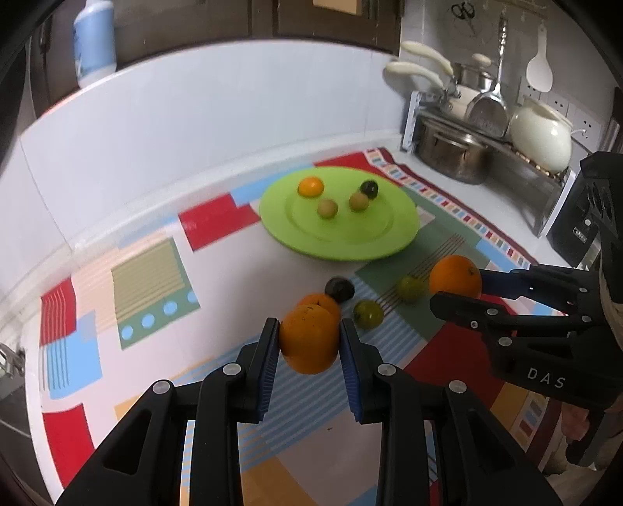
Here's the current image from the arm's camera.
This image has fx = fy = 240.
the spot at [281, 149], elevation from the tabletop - 5.4cm
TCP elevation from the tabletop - 7.8cm
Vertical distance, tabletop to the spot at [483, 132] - 13.3cm
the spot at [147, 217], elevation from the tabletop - 3.2cm
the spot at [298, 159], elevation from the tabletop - 3.5cm
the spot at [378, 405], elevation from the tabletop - 11.8cm
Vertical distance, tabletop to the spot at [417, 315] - 0.0cm
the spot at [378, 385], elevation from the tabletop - 11.5cm
